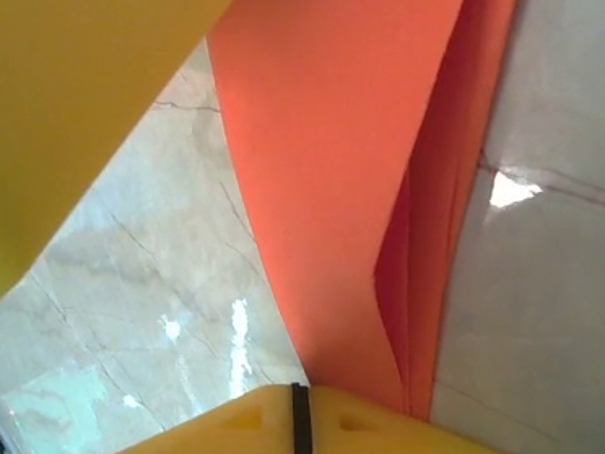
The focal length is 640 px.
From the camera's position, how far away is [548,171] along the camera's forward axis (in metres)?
0.055

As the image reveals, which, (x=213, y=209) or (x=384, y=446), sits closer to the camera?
(x=384, y=446)

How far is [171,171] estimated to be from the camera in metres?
0.104

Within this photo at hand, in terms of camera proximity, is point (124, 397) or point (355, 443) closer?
point (355, 443)

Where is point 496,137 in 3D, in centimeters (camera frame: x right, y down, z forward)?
(1.8, -0.8, 5.7)

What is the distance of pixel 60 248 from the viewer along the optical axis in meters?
0.161

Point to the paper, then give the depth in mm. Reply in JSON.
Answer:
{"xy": [369, 114], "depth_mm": 66}

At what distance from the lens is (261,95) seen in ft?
0.255

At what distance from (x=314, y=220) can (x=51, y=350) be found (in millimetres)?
153

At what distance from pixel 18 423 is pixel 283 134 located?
274mm

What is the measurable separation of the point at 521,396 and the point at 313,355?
0.032 meters

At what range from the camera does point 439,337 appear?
72 millimetres

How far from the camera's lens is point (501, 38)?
0.053 m

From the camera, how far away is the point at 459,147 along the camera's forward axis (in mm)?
60

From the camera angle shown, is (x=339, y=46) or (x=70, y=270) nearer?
(x=339, y=46)

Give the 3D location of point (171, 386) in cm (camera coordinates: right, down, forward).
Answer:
(-2.8, 3.4, 13.7)

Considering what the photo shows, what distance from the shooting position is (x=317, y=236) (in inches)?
3.15

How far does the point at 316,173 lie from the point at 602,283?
0.110ft
